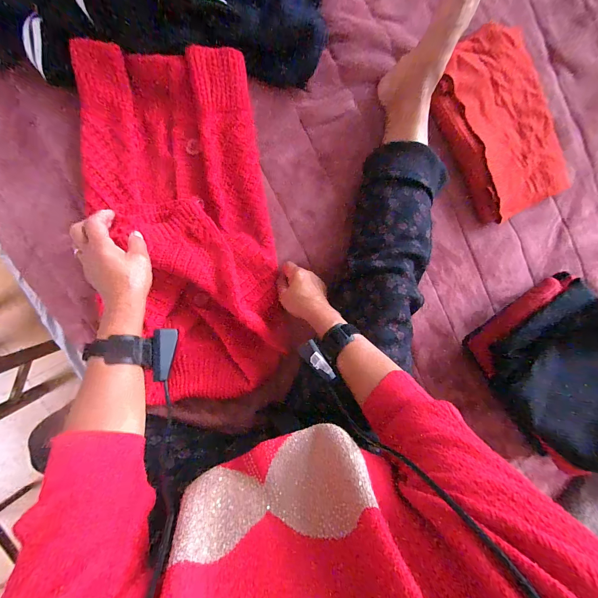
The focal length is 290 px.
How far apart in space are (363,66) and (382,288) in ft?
1.300

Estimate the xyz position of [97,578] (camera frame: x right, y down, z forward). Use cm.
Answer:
(-14.6, 20.2, 20.6)

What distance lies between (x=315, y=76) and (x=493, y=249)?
474 millimetres

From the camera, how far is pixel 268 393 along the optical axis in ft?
1.657

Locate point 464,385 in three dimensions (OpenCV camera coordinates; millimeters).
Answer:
(334, 174, 576)

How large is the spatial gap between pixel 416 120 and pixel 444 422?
1.547 ft

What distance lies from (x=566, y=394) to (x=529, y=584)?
0.538m

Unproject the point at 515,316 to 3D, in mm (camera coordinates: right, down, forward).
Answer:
(400, 32, 525)

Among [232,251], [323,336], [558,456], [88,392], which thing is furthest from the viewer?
[558,456]

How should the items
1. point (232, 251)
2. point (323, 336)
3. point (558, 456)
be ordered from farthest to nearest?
point (558, 456) → point (232, 251) → point (323, 336)

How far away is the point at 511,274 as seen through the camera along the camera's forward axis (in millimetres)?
584

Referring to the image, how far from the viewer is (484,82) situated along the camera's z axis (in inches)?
20.59

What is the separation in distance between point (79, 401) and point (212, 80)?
0.496 m

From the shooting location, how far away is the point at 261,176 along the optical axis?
0.503m

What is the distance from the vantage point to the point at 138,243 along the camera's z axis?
400 millimetres

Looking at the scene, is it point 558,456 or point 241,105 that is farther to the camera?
point 558,456

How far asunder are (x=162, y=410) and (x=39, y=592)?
28.7 cm

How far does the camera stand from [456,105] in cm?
50.8

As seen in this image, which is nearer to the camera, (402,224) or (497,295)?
(402,224)

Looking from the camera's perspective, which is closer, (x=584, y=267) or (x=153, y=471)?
(x=153, y=471)

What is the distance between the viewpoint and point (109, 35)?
421 millimetres

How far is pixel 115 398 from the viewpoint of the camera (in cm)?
33.0

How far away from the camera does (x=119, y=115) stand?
1.493 feet
